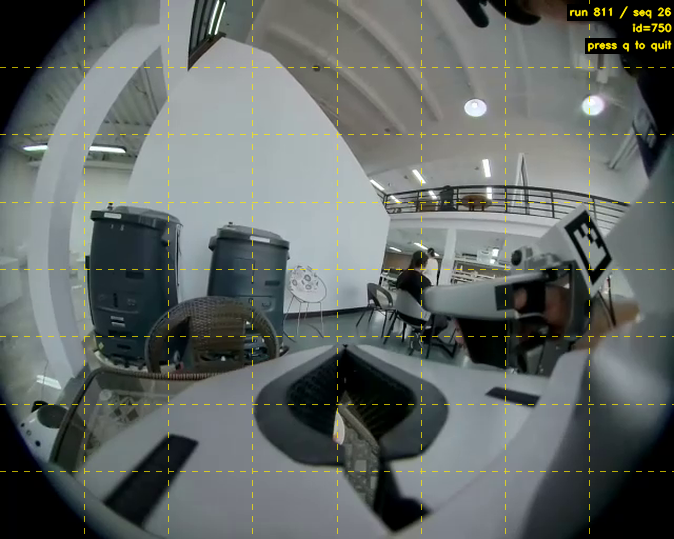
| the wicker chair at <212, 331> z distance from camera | 0.59 meters |
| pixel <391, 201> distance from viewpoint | 5.94 meters |
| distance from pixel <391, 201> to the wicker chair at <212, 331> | 6.70 meters |
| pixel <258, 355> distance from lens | 1.08 meters |
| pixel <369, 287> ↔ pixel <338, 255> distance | 0.71 meters |
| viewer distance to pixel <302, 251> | 2.08 meters |
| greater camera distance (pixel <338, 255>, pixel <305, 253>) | pixel <338, 255> |
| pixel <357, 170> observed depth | 2.51 meters |
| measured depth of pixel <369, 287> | 2.38 meters |
